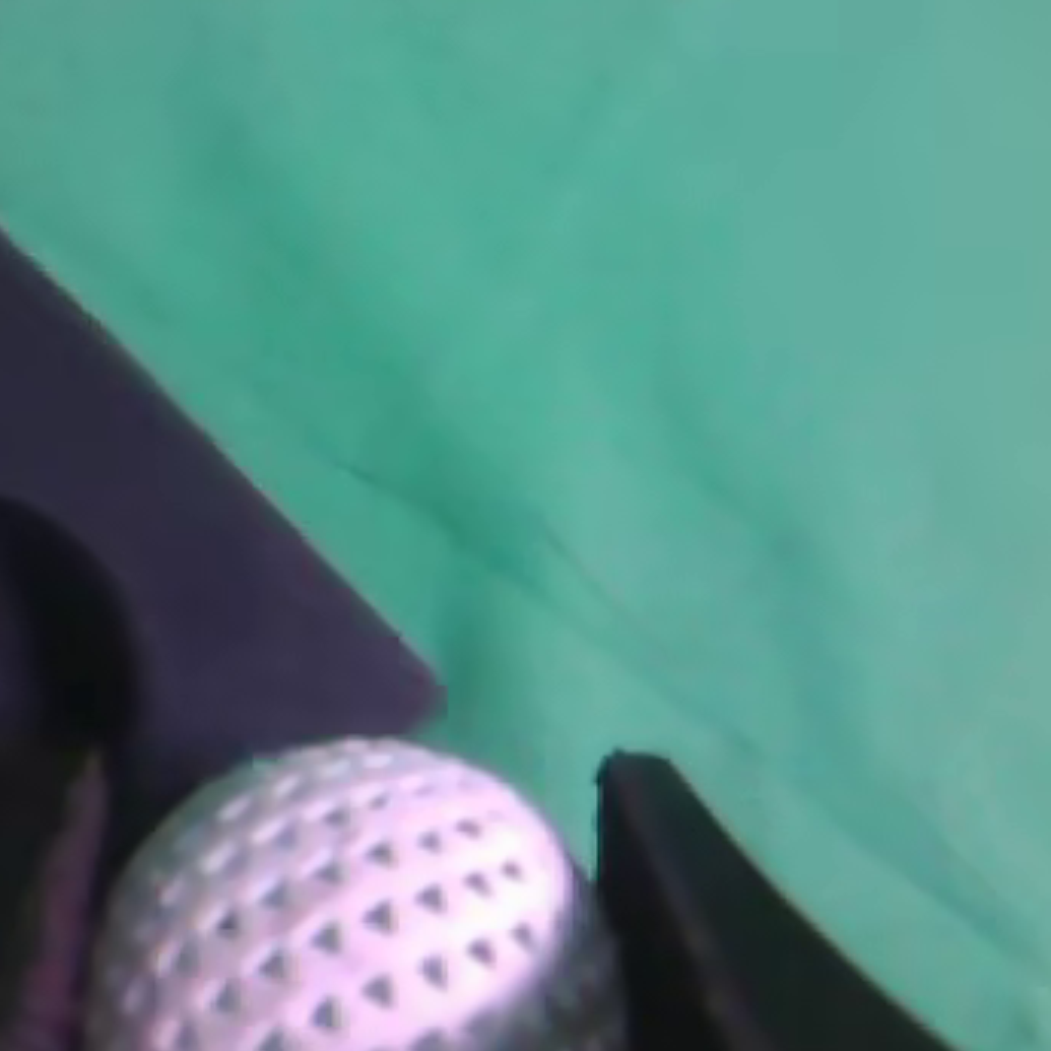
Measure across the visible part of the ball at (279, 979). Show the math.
True size: about 3.4 cm
Edge pixels: (92, 979), (616, 979)
Size in pixels = 616 - 92 = 524 px
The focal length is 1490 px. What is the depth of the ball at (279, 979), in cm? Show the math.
Distance = focal length * true size / size in pixels = 1490 * 3.4 / 524 = 9.7 cm
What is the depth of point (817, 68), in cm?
26.7
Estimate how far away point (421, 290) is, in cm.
26.5
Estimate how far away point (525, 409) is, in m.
0.26
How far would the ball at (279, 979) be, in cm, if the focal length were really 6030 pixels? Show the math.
Distance = focal length * true size / size in pixels = 6030 * 3.4 / 524 = 39.1 cm
